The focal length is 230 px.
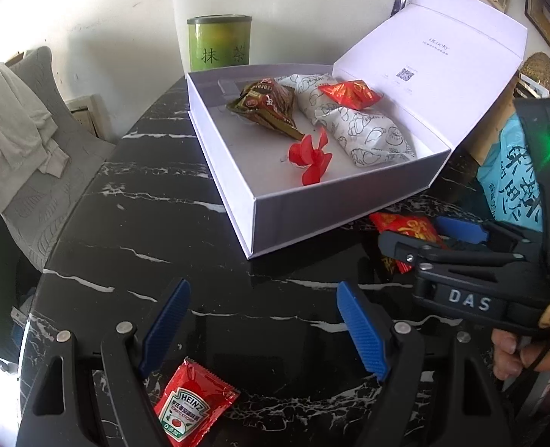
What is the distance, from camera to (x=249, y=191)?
115 millimetres

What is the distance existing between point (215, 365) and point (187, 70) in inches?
16.76

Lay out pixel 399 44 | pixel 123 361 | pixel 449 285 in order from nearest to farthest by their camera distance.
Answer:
pixel 123 361
pixel 449 285
pixel 399 44

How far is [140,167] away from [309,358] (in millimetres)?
223

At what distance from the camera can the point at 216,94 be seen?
25.6cm

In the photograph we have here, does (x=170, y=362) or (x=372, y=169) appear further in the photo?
(x=372, y=169)

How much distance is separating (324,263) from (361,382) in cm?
8.8

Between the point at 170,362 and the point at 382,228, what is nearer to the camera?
the point at 170,362

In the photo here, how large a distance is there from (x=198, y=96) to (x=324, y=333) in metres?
0.211

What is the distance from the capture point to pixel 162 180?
19.4 cm

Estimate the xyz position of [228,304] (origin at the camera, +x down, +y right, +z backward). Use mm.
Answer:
(51, -29, -139)

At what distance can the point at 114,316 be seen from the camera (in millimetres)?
120

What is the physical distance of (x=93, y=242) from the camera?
0.148 meters

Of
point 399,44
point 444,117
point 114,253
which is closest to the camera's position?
point 114,253

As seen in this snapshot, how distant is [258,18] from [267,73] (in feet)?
0.350

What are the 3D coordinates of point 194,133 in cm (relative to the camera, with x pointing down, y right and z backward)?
(-10.2, -9.1, -24.0)

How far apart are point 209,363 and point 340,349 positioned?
8.0 centimetres

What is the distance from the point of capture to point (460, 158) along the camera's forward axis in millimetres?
295

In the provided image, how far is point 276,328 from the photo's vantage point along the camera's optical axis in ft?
0.437

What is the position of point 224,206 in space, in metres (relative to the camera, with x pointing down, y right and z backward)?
(-0.013, -0.040, -0.181)

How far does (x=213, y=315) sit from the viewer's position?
13.3 cm

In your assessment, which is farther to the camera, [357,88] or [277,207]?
[357,88]

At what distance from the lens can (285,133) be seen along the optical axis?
0.775 feet
